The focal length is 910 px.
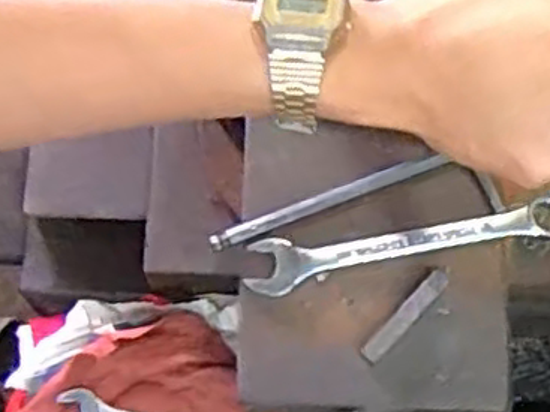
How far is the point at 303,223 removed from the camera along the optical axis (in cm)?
48.1

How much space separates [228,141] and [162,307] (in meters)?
0.126

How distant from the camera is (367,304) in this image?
46.4 centimetres

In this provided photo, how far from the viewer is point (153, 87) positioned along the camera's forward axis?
14.08 inches

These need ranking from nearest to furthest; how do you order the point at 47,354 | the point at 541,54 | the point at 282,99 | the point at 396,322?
the point at 541,54 < the point at 282,99 < the point at 396,322 < the point at 47,354

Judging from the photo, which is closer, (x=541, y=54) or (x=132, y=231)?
(x=541, y=54)

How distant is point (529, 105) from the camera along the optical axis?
333 millimetres

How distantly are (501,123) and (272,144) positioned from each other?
0.552 feet

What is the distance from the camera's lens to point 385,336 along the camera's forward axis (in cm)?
45.1

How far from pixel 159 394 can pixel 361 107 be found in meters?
0.292

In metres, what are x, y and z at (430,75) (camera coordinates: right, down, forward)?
(0.059, -0.049, 0.345)

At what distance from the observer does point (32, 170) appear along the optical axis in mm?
597

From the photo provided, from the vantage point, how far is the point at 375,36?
35.2 centimetres

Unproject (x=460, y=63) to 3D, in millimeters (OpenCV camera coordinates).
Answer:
(69, -53, 339)

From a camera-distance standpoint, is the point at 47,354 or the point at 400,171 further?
the point at 47,354

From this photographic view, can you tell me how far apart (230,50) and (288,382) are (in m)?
0.181

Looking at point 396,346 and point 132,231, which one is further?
point 132,231

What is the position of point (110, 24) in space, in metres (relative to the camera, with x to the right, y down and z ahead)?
(-0.063, -0.070, 0.352)

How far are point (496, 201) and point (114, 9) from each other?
232 mm

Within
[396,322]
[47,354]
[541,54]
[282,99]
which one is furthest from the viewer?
[47,354]

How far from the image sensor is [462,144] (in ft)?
1.161

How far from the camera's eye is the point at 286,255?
476 millimetres
